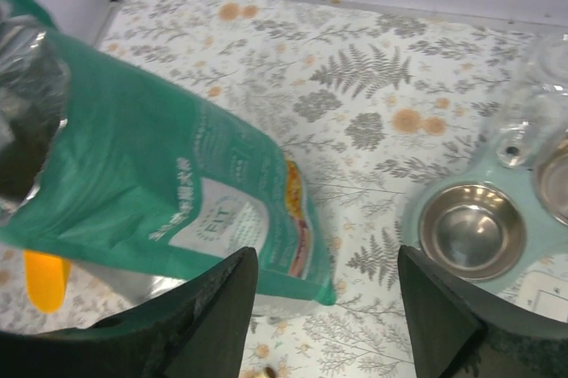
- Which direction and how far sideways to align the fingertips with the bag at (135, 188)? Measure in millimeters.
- Left: 95 millimetres
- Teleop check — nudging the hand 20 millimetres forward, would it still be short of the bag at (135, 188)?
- Yes
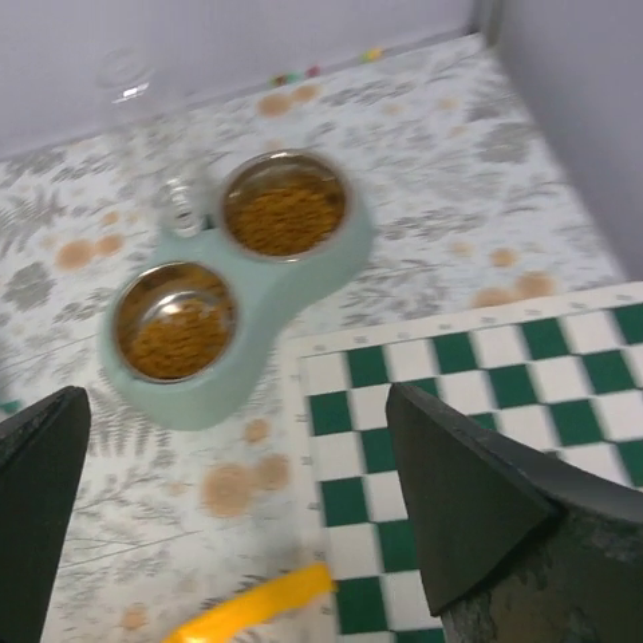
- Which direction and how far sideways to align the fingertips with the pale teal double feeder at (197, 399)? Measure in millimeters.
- Left: 35 millimetres
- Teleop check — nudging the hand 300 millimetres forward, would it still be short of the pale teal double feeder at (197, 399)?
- No
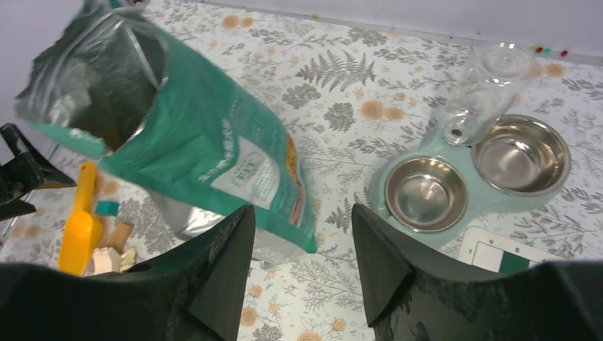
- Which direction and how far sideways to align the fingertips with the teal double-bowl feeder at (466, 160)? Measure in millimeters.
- Right: 245 millimetres
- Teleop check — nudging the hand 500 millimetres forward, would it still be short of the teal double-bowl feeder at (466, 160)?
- No
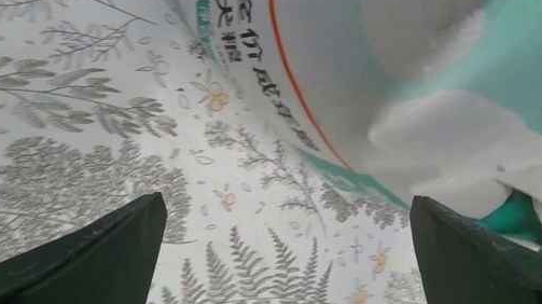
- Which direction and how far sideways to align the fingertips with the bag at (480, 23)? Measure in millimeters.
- Right: 54 millimetres
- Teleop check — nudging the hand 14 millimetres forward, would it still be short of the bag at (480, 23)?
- Yes
